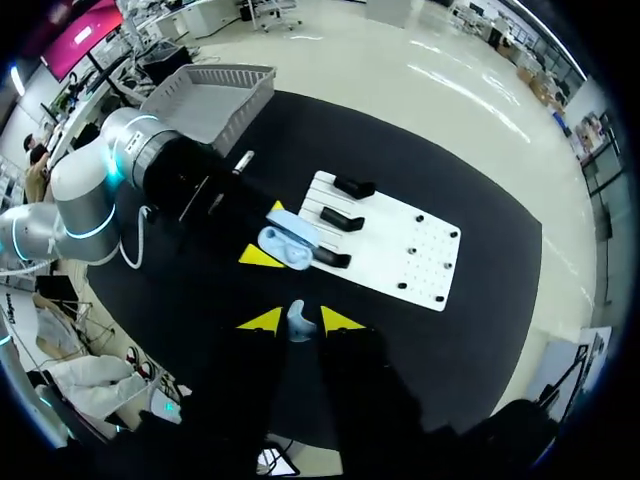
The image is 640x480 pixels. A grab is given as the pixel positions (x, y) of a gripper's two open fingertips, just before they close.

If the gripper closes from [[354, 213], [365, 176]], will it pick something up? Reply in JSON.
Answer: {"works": true}

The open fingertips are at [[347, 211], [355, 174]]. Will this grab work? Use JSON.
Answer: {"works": true}

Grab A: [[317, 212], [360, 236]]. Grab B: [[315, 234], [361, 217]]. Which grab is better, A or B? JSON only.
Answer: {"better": "A", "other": "slips"}

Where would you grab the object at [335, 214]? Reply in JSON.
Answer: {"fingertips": [[335, 235], [344, 211]]}

